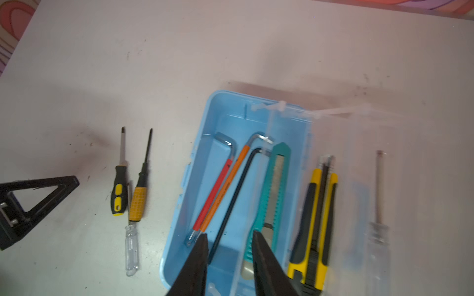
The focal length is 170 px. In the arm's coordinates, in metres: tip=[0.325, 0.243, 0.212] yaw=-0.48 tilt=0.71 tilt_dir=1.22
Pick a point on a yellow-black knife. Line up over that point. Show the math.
Yellow-black knife: pixel (318, 217)
Where the gripper would land: (238, 206)
Offset right in the image ≈ 0.095 m
Offset up in the image ≈ -0.003 m
Image right, in the arm's axes = (cos(yaw), sin(yaw)) = (cos(-0.48), sin(-0.48)) = (0.887, -0.462)
Image up, in the arm's axes = (-sin(yaw), cos(yaw)) = (0.462, 0.887)
Move = offset right × image right + offset up × image up = 0.095 × (0.887, -0.462) + (-0.003) × (0.462, 0.887) = (0.083, -0.047) m
New position = tip + move = (0.325, 0.243) + (0.083, -0.047) = (0.408, 0.196) m
Distance to move = √(0.083² + (-0.047)²) = 0.095 m
Lined up before the move (within 0.02 m)? 0.095 ≥ 0.02, so no
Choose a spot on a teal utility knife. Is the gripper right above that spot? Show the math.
Teal utility knife: pixel (275, 184)
Where the gripper would land: (238, 206)
Offset right in the image ≈ 0.050 m
Offset up in the image ≈ 0.033 m
Image right, in the arm's axes = (cos(yaw), sin(yaw)) = (cos(-0.48), sin(-0.48)) = (0.887, -0.462)
Image up, in the arm's axes = (-sin(yaw), cos(yaw)) = (0.462, 0.887)
Move = offset right × image right + offset up × image up = 0.050 × (0.887, -0.462) + 0.033 × (0.462, 0.887) = (0.060, 0.006) m
New position = tip + move = (0.325, 0.243) + (0.060, 0.006) = (0.385, 0.249) m
Distance to move = √(0.060² + 0.006²) = 0.060 m
Lined up (within 0.02 m)? 0.060 ≥ 0.02, so no
